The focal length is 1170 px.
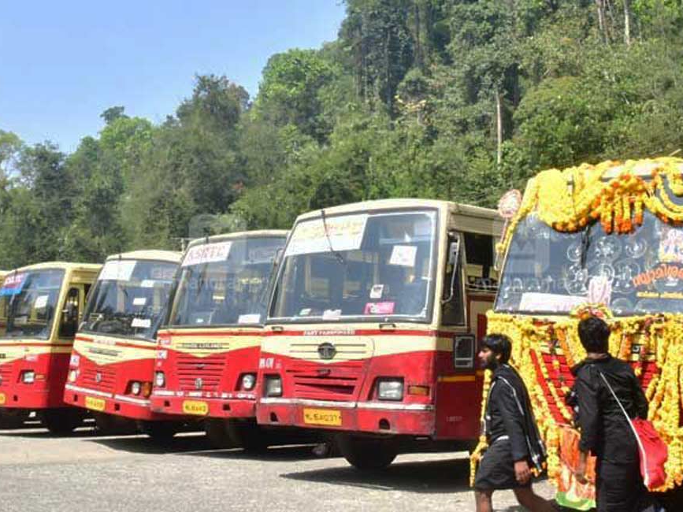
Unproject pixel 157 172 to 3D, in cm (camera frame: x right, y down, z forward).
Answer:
(-1022, -467, 6512)

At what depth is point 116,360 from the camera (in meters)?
15.1

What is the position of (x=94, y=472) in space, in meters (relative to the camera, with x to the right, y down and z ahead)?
(-2.48, 2.17, 11.72)

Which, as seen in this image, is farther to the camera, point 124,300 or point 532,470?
point 124,300

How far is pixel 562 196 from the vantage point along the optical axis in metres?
9.37

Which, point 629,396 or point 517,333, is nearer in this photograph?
point 629,396

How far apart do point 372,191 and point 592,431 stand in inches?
1625

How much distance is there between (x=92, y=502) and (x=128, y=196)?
66570 millimetres

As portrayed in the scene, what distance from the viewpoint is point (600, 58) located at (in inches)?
1907

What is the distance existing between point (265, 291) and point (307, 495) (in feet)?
12.7

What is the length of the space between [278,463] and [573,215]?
555cm

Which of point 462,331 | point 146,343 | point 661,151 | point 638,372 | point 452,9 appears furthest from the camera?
point 452,9

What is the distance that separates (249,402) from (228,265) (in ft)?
6.08

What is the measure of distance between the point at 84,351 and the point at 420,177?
31.7 meters

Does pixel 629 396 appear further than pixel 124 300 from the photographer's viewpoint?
No

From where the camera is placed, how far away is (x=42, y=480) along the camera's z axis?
10901mm

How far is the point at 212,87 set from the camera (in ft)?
251

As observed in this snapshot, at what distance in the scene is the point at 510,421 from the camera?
7.42m

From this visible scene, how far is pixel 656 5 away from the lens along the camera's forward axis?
179 ft

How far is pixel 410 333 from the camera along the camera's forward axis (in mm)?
10733

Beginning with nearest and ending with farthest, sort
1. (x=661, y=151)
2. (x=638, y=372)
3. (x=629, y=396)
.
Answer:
(x=629, y=396) < (x=638, y=372) < (x=661, y=151)

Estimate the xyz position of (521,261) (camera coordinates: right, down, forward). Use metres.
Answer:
(1.47, 0.04, 9.50)

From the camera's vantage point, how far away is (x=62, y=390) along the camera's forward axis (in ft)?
54.9
